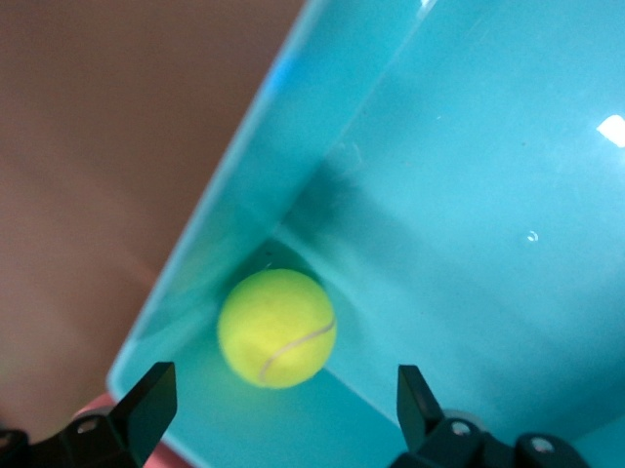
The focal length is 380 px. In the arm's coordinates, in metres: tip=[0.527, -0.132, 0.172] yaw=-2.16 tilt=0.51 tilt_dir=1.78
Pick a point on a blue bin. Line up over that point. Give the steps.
Blue bin: at (422, 160)
Going straight down, the gripper lands at: (354, 255)
Gap right in the picture ≈ 0.035 m
Gap up in the picture ≈ 0.066 m
Picture right, in the arm's axes = (cos(yaw), sin(yaw)) = (cos(-2.16), sin(-2.16)) = (-0.556, -0.831)
Picture up, in the arm's axes = (-sin(yaw), cos(yaw)) = (0.831, -0.556)
Move = gap right × picture right + gap up × picture up = 0.035 × (-0.556, -0.831) + 0.066 × (0.831, -0.556) = (0.035, -0.066) m
New position = tip + move = (0.527, -0.132) + (0.035, -0.066) = (0.562, -0.198) m
Length of the move = √(0.035² + (-0.066)²) = 0.075 m
Lined up to begin with (within 0.02 m)? 0.075 ≥ 0.02, so no
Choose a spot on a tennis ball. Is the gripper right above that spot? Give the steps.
Tennis ball: at (276, 324)
Going straight down, the gripper lands at: (354, 255)
Gap right in the picture ≈ -0.026 m
Gap up in the picture ≈ -0.011 m
Picture right, in the arm's axes = (cos(yaw), sin(yaw)) = (cos(-2.16), sin(-2.16)) = (-0.556, -0.831)
Picture up, in the arm's axes = (-sin(yaw), cos(yaw)) = (0.831, -0.556)
Move = gap right × picture right + gap up × picture up = -0.026 × (-0.556, -0.831) + (-0.011) × (0.831, -0.556) = (0.005, 0.028) m
New position = tip + move = (0.527, -0.132) + (0.005, 0.028) = (0.532, -0.104) m
Length of the move = √(0.005² + 0.028²) = 0.028 m
Lined up (within 0.02 m)? 0.028 ≥ 0.02, so no
